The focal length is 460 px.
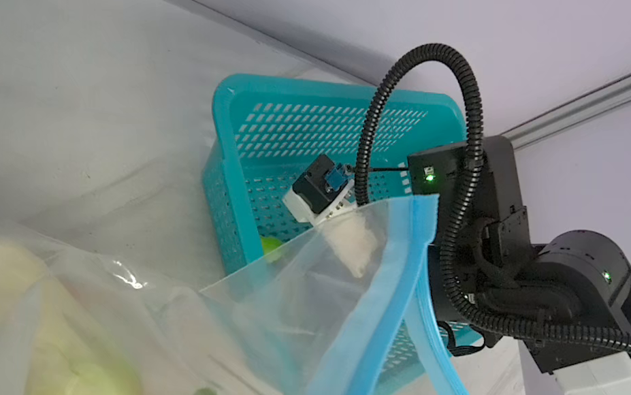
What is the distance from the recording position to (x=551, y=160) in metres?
0.810

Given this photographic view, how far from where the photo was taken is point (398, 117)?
1.727 ft

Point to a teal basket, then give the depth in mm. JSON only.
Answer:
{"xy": [275, 115], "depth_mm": 418}

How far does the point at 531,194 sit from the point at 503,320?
1.996 ft

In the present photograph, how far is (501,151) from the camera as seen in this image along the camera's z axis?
313mm

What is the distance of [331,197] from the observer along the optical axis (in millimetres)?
371

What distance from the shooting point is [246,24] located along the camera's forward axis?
21.40 inches

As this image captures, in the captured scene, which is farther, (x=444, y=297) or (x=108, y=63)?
(x=108, y=63)

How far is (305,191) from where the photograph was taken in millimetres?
373

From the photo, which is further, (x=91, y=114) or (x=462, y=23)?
(x=462, y=23)

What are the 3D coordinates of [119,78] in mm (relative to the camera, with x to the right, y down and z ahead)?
(-168, -92, 421)

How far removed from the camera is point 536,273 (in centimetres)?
27.7

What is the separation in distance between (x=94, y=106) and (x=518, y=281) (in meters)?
0.351

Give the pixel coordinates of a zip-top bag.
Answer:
(224,321)

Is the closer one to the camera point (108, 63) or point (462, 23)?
point (108, 63)

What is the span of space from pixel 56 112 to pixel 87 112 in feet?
0.074

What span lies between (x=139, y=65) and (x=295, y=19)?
0.184m

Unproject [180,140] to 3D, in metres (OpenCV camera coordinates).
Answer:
(-0.124, -0.045, 0.439)

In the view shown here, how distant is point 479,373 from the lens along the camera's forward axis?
0.644 m
